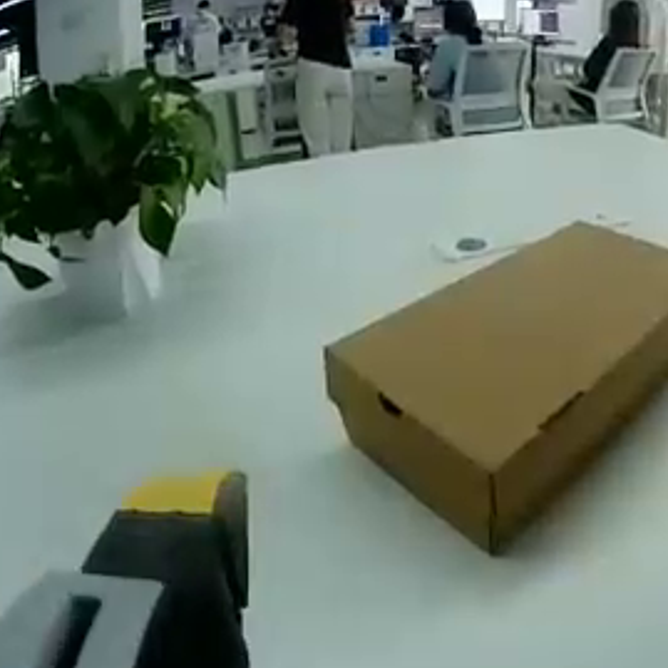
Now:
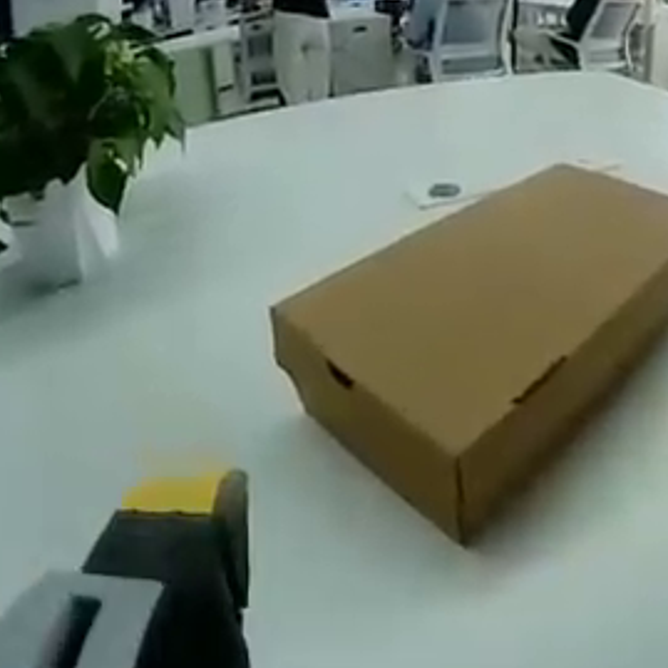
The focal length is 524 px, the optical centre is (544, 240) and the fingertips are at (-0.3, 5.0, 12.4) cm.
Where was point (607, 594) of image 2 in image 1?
[619, 601]
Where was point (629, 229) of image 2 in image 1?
[637, 282]
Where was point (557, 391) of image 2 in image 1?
[574, 423]
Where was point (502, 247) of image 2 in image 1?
[525, 297]
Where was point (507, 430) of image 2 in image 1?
[534, 453]
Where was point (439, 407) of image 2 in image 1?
[476, 430]
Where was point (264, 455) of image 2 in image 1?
[306, 479]
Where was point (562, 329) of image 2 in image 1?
[579, 368]
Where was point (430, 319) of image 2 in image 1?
[467, 359]
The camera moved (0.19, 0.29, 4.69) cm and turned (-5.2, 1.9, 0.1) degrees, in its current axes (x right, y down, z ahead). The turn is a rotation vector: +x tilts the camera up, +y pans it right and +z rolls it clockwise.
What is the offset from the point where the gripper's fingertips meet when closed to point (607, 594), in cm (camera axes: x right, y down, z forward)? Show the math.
Same point in image 1: (619, 601)
Lens distortion: too large to triangulate
Depth by eye ≈ 22.6 cm
Right of the camera ≈ 3.3 cm
Down from the camera ≈ 18.4 cm
From the fingertips = (right, down, depth) - fingertips = (3.3, 18.4, 22.6) - (-0.3, 5.0, 12.4) = (3.6, 13.4, 10.2) cm
Would closing now pinch that exact spot? no
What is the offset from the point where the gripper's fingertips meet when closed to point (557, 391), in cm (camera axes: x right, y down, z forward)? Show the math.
Same point in image 1: (574, 423)
Lens distortion: too large to triangulate
Depth by eye ≈ 26.5 cm
Right of the camera ≈ 0.7 cm
Down from the camera ≈ 7.8 cm
From the fingertips = (right, down, depth) - fingertips = (0.7, 7.8, 26.5) - (-0.3, 5.0, 12.4) = (1.0, 2.8, 14.1) cm
Would closing now pinch that exact spot? no
